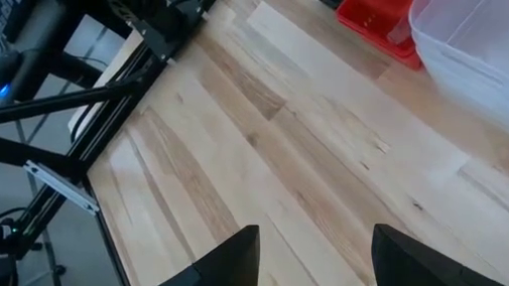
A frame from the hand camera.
to reach the red basket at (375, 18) do the jaws go right? Yes or no? -> yes
Up or down in the image to point at the red basket? -> up
Going 0.9 m along the direction the fingers point: short of the red basket still? Yes or no? -> no
